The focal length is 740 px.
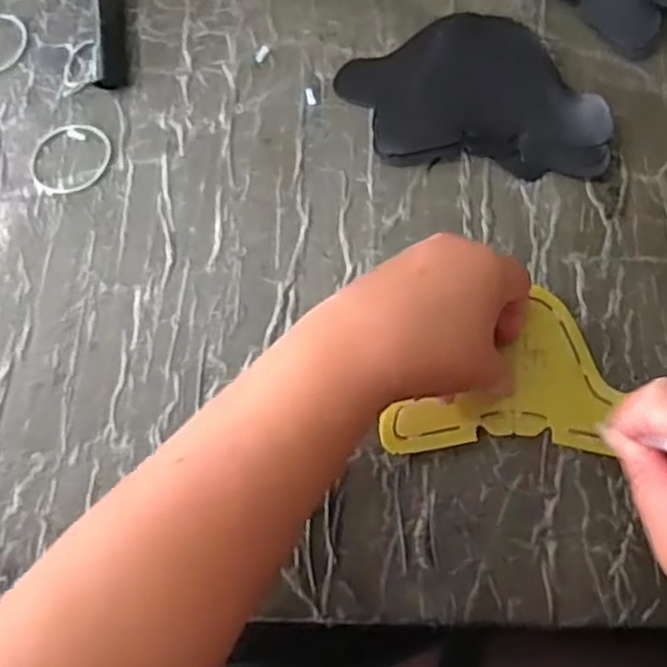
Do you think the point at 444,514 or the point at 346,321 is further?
the point at 444,514

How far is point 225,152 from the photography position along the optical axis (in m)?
0.450

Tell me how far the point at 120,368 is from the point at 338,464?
0.547ft

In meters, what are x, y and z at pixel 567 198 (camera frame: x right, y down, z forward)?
(0.140, -0.081, 0.423)

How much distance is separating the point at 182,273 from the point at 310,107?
0.413 feet

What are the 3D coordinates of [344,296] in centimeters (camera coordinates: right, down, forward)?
(0.6, -1.8, 33.3)

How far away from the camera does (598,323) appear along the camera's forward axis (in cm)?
41.0

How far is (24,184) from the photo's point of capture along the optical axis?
1.500ft

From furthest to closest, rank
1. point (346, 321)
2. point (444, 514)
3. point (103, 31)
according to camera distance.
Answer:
point (103, 31) > point (444, 514) > point (346, 321)

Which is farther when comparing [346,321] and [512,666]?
[512,666]

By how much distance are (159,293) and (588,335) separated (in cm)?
24.4

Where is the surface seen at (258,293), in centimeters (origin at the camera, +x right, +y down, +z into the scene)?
(-4.1, -2.5, 43.5)

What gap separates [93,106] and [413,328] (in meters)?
0.265

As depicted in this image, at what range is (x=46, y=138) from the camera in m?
0.461

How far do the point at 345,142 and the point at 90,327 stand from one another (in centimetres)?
17.9

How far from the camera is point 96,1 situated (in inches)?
18.25

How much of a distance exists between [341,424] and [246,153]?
204 millimetres

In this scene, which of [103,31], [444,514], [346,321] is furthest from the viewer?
[103,31]

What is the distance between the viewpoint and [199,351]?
1.420 ft

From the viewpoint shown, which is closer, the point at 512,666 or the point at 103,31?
the point at 512,666

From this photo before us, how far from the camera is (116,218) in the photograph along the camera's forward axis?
1.473ft

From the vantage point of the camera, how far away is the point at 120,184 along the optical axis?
0.452 metres

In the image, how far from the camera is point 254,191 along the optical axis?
444mm
